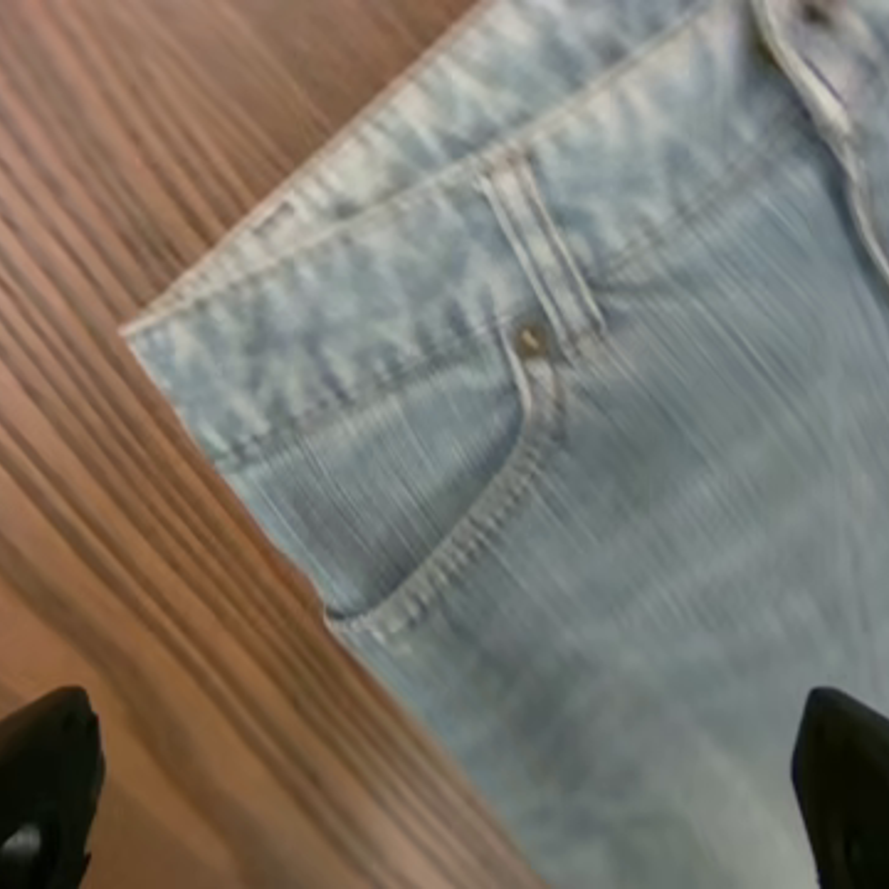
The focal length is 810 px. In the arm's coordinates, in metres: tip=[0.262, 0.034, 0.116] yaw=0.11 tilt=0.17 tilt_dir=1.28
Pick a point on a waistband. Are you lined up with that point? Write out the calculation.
Waistband: pixel (262, 346)
Where the gripper would land: (419, 439)
Offset right in the picture ≈ -0.038 m
Offset up in the picture ≈ 0.026 m
Picture right, in the arm's axes = (cos(yaw), sin(yaw)) = (cos(0.11), sin(0.11)) = (0.994, 0.110)
Picture up, in the arm's axes = (-sin(yaw), cos(yaw)) = (-0.110, 0.994)
Move = offset right × picture right + offset up × picture up = -0.038 × (0.994, 0.110) + 0.026 × (-0.110, 0.994) = (-0.041, 0.022) m
New position = tip + move = (0.262, 0.034) + (-0.041, 0.022) = (0.221, 0.056) m
Length of the move = √((-0.041)² + 0.022²) = 0.047 m
Lined up (within 0.02 m)? 0.047 ≥ 0.02, so no
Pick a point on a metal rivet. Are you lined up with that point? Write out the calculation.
Metal rivet: pixel (532, 344)
Where the gripper would land: (419, 439)
Offset right in the picture ≈ 0.029 m
Offset up in the picture ≈ 0.024 m
Picture right, in the arm's axes = (cos(yaw), sin(yaw)) = (cos(0.11), sin(0.11)) = (0.994, 0.110)
Picture up, in the arm's axes = (-sin(yaw), cos(yaw)) = (-0.110, 0.994)
Move = offset right × picture right + offset up × picture up = 0.029 × (0.994, 0.110) + 0.024 × (-0.110, 0.994) = (0.026, 0.027) m
New position = tip + move = (0.262, 0.034) + (0.026, 0.027) = (0.288, 0.061) m
Length of the move = √(0.026² + 0.027²) = 0.037 m
Lined up (within 0.02 m)? 0.037 ≥ 0.02, so no
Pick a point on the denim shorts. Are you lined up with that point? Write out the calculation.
Denim shorts: pixel (695, 371)
Where the gripper would land: (419, 439)
Offset right in the picture ≈ 0.074 m
Offset up in the picture ≈ 0.017 m
Picture right, in the arm's axes = (cos(yaw), sin(yaw)) = (cos(0.11), sin(0.11)) = (0.994, 0.110)
Picture up, in the arm's axes = (-sin(yaw), cos(yaw)) = (-0.110, 0.994)
Move = offset right × picture right + offset up × picture up = 0.074 × (0.994, 0.110) + 0.017 × (-0.110, 0.994) = (0.072, 0.025) m
New position = tip + move = (0.262, 0.034) + (0.072, 0.025) = (0.334, 0.059) m
Length of the move = √(0.072² + 0.025²) = 0.076 m
Lined up (within 0.02 m)? 0.076 ≥ 0.02, so no
